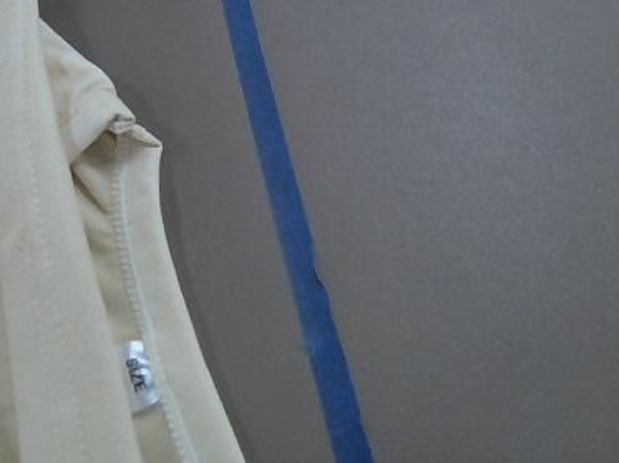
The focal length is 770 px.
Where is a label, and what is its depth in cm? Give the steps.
Pixel: (145, 397)
Endpoints: (128, 341), (146, 407)
Size in pixels = sqrt((146 - 128)^2 + (407 - 341)^2) = 68 px
Actual size: about 2.0 cm
Depth = focal length * actual size / size in pixels = 770 * 2.0 / 68 = 22.6 cm
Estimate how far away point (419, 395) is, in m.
0.21
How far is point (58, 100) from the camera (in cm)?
26.3
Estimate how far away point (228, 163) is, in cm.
25.4
